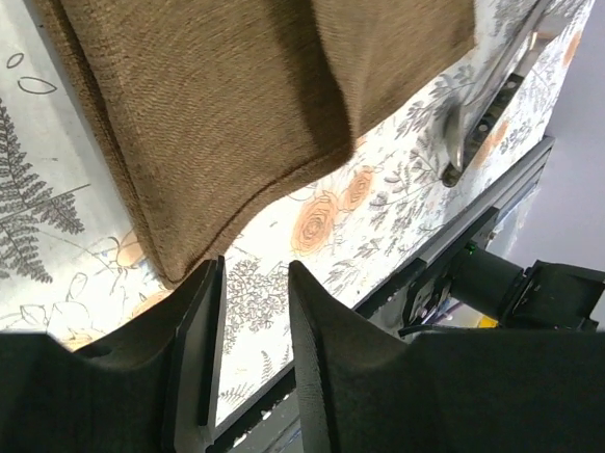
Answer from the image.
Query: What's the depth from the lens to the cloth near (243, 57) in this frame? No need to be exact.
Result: 16 centimeters
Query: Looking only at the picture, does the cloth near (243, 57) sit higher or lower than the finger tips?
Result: higher
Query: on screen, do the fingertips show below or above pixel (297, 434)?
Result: above
